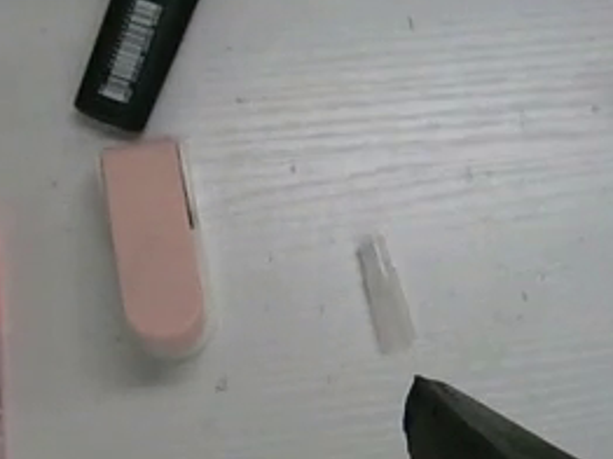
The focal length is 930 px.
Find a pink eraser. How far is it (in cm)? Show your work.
Pixel: (150, 204)
Edges: (139, 144), (174, 357)
Span in the image = sqrt((174 - 139)^2 + (357 - 144)^2) = 216 px
Actual span: about 6.2 cm
Distance from the camera = focal length * actual span / span in the image = 930 * 6.2 / 216 = 26.7 cm
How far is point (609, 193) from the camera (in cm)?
28.4
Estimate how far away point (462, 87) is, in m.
0.291
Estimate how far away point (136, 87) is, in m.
0.285
